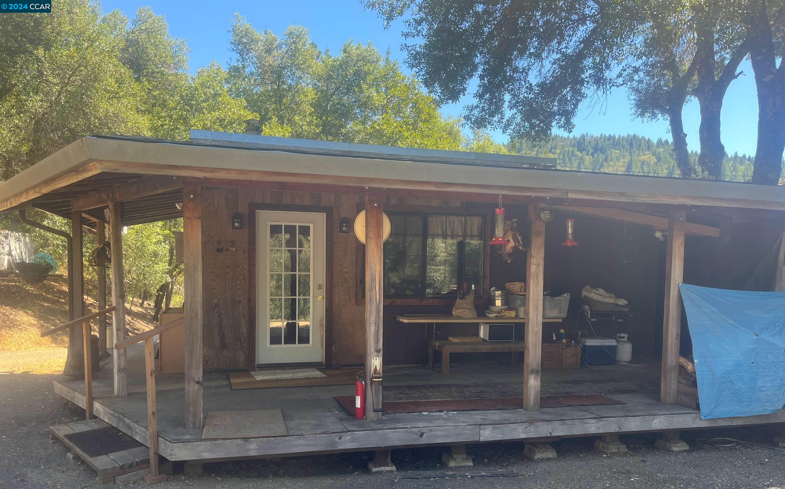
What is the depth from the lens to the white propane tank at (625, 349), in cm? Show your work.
Edge pixels: (624, 333), (623, 362)
Real size across the line of sight ≈ 39.5 cm
Apparent size = √((624 - 623)² + (362 - 333)²) = 29 px
Focal length ≈ 540 px
Depth = focal length × real size / apparent size = 540 × 39.5 / 29 = 735.5 cm
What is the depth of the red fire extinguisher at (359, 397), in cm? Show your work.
Edge pixels: (360, 371), (359, 418)
Real size across the line of sight ≈ 40.2 cm
Apparent size = √((360 - 359)² + (418 - 371)²) = 47 px
Depth = focal length × real size / apparent size = 540 × 40.2 / 47 = 461.9 cm
